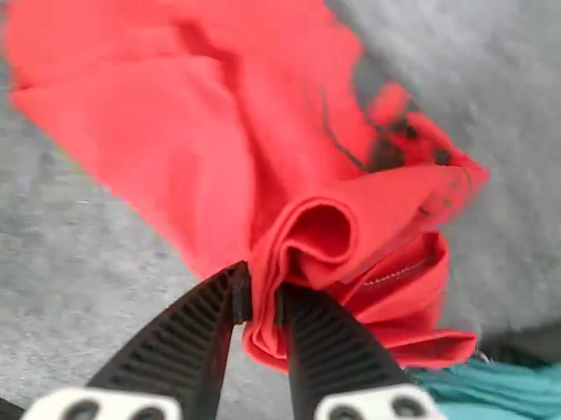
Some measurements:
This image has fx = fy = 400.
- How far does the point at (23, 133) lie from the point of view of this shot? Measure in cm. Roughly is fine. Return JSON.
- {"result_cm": 21}
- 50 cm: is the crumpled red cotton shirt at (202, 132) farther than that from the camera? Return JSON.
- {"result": false}
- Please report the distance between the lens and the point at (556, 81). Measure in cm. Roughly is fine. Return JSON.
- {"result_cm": 20}
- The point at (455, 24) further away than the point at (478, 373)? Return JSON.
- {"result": false}
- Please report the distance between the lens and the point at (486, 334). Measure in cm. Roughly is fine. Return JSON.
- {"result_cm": 25}
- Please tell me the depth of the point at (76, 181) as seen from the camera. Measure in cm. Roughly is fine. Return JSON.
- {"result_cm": 22}
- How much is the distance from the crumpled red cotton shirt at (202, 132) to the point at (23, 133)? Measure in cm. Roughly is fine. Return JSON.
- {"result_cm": 9}
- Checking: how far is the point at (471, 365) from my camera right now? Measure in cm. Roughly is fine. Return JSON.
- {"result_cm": 23}
